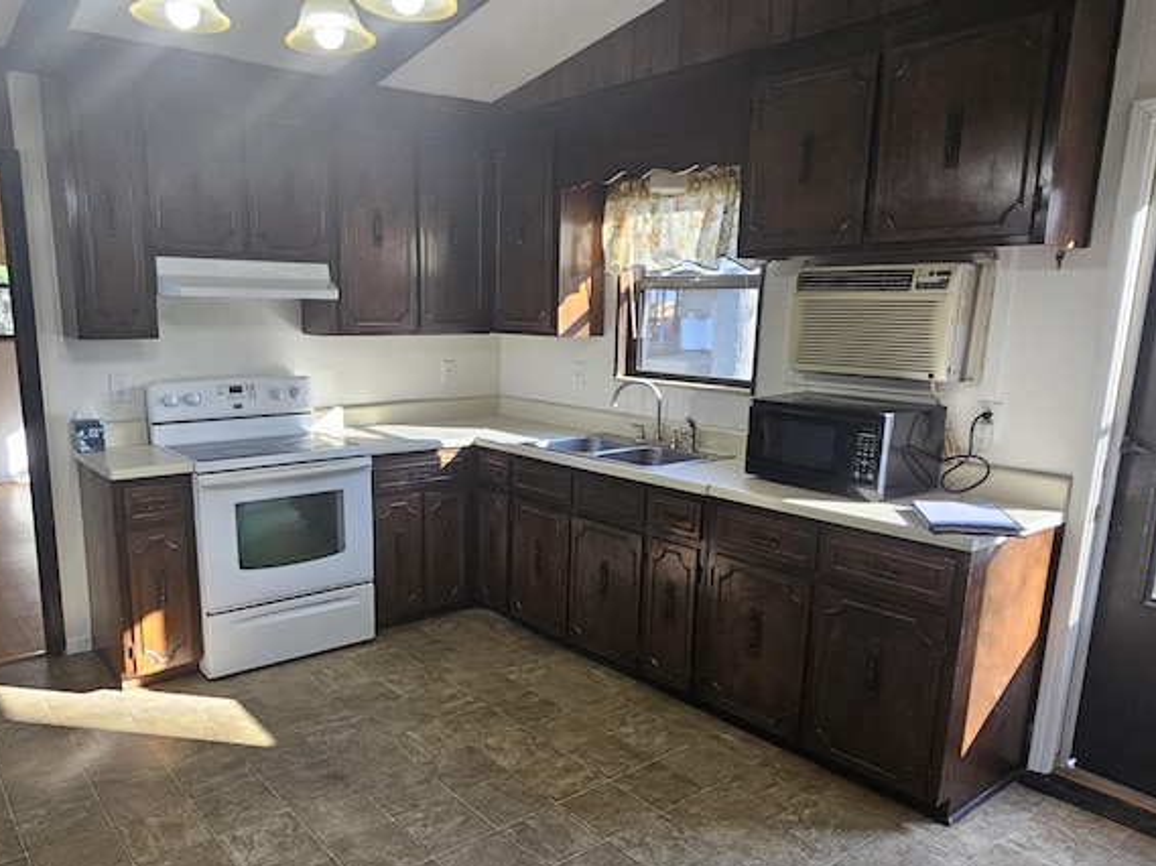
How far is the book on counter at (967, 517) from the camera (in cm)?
251.2
